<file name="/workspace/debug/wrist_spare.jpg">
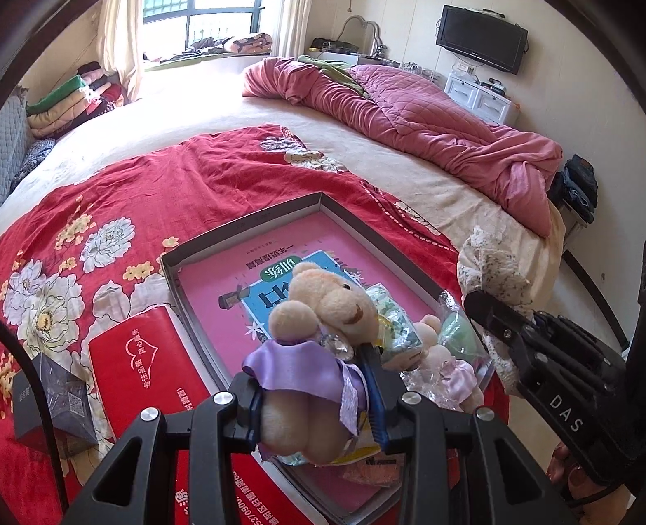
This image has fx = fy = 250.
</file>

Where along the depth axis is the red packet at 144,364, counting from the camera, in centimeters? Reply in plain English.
Relative to the camera, the red packet at 144,364 sits at a depth of 11.0 cm.
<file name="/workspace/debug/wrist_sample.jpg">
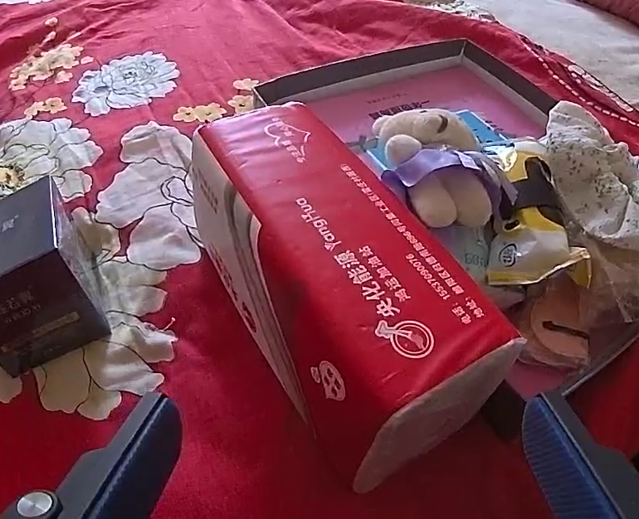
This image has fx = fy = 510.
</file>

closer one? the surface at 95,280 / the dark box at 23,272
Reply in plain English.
Of the surface at 95,280 and the dark box at 23,272, the lower depth value goes to the dark box at 23,272.
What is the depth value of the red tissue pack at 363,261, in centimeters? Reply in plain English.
Relative to the camera, the red tissue pack at 363,261 sits at a depth of 20.2 cm.
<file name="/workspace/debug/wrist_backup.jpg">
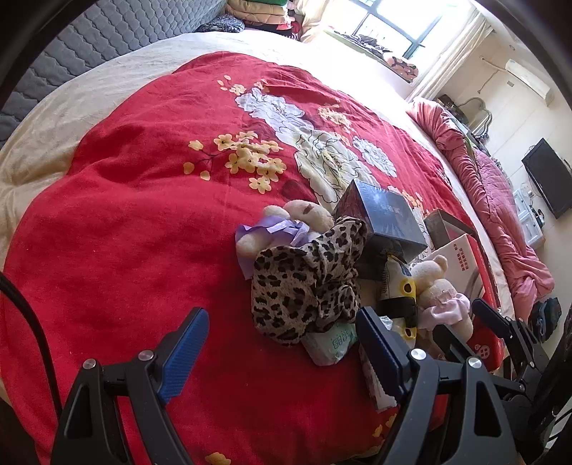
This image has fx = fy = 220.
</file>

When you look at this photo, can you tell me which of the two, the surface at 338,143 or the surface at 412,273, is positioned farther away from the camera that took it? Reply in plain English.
Ranking the surface at 338,143 and the surface at 412,273 by depth, the farther comes out as the surface at 338,143.
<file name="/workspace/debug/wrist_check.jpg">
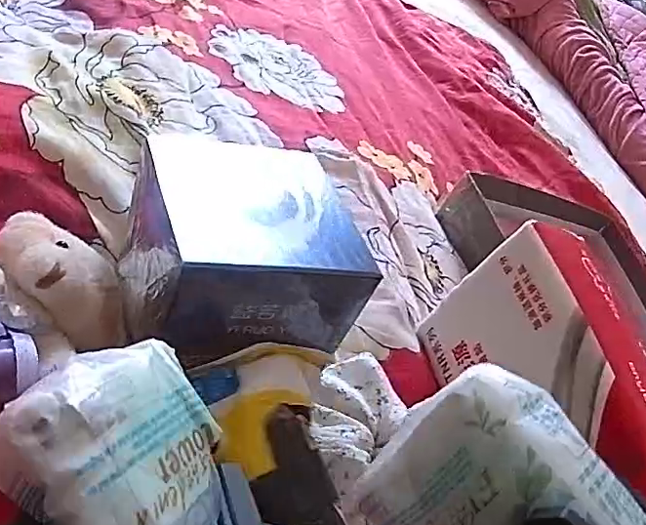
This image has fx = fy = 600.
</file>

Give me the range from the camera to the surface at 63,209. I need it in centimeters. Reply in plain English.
In camera coordinates, the surface at 63,209 has a depth of 24.6 cm.
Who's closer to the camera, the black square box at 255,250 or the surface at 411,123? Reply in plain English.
Between the black square box at 255,250 and the surface at 411,123, the one that comes first in depth is the black square box at 255,250.
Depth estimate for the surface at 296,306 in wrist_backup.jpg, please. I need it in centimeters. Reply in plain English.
The distance from the camera to the surface at 296,306 in wrist_backup.jpg is 12.6 cm.
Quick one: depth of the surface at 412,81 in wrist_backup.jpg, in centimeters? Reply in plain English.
The surface at 412,81 in wrist_backup.jpg appears at a camera distance of 194.6 cm.
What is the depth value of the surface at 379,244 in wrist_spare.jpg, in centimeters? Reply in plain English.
Seen from the camera, the surface at 379,244 in wrist_spare.jpg lies at a depth of 29.8 cm.
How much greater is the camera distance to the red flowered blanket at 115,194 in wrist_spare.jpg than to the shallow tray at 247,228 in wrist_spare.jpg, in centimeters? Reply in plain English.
Along the optical axis, the red flowered blanket at 115,194 in wrist_spare.jpg is offset behind the shallow tray at 247,228 in wrist_spare.jpg by 5.7 cm.
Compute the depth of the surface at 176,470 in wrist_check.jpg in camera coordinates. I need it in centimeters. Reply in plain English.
The distance from the camera to the surface at 176,470 in wrist_check.jpg comes out to 9.4 cm.
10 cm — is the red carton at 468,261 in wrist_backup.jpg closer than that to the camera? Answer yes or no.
no
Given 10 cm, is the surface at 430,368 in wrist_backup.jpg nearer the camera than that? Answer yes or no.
yes
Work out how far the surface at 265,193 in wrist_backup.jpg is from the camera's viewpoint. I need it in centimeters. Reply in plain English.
The distance from the camera to the surface at 265,193 in wrist_backup.jpg is 22.6 cm.
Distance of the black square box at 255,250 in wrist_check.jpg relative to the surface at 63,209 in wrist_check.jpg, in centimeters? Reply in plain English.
In the real scene, the surface at 63,209 in wrist_check.jpg and the black square box at 255,250 in wrist_check.jpg are separated by 10.8 cm, point to point.
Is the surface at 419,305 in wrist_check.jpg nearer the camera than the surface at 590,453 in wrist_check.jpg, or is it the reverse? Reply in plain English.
Comparing the surface at 419,305 in wrist_check.jpg and the surface at 590,453 in wrist_check.jpg, the smaller distance from the camera belongs to the surface at 590,453 in wrist_check.jpg.
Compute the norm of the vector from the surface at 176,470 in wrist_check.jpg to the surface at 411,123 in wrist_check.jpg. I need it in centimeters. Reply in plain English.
The surface at 411,123 in wrist_check.jpg lies at a distance from the surface at 176,470 in wrist_check.jpg of about 42.6 cm.
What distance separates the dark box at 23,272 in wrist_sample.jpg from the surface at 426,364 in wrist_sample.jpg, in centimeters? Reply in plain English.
The distance of the dark box at 23,272 in wrist_sample.jpg from the surface at 426,364 in wrist_sample.jpg is about 19.8 cm.
